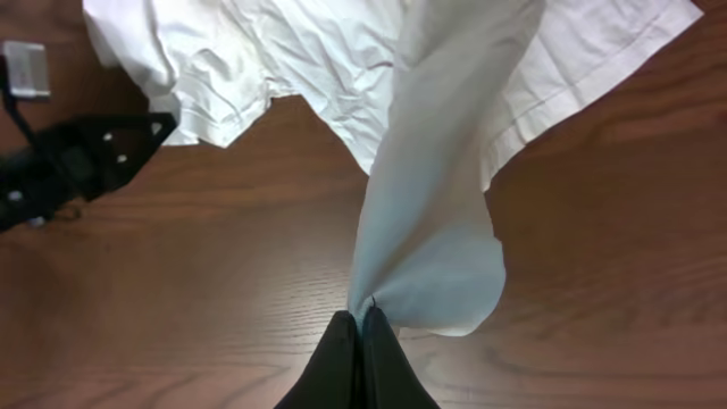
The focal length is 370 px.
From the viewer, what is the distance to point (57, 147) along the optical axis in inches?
11.13

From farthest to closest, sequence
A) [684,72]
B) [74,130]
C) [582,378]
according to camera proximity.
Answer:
[582,378] → [684,72] → [74,130]

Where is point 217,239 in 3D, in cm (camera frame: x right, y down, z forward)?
(-15.6, 3.9, 40.2)

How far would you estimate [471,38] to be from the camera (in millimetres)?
322

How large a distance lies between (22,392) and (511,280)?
60.5 cm

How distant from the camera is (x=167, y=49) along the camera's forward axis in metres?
0.356

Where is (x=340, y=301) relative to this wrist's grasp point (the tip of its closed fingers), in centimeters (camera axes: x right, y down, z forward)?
(-2.1, 6.9, 29.5)

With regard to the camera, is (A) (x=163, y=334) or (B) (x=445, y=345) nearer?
(B) (x=445, y=345)

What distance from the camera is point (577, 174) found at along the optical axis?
34.2 centimetres

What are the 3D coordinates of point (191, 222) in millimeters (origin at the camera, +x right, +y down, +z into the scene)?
(-185, 21, 404)

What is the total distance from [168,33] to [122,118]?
0.099 metres

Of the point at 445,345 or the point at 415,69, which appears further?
the point at 445,345

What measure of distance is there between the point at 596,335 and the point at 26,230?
640 mm

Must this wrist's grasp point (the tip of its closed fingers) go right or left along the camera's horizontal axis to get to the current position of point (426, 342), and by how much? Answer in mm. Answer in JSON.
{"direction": "right", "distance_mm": 69}

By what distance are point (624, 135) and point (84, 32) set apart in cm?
55.9

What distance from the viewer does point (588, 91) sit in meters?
0.330

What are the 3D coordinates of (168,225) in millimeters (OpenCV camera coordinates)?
(-213, 25, 408)

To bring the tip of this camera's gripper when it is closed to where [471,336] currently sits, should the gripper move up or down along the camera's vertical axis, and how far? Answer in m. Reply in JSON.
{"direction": "down", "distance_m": 0.101}

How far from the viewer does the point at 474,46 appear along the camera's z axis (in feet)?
1.059

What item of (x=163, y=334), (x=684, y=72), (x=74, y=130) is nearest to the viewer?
(x=74, y=130)

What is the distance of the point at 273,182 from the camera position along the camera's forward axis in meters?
0.385

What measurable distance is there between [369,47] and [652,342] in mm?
390

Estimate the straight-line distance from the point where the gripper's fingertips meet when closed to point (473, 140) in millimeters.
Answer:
277

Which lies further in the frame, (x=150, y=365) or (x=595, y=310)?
(x=150, y=365)

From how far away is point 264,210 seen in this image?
0.390 m

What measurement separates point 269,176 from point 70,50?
10.46 inches

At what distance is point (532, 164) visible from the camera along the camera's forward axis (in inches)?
13.67
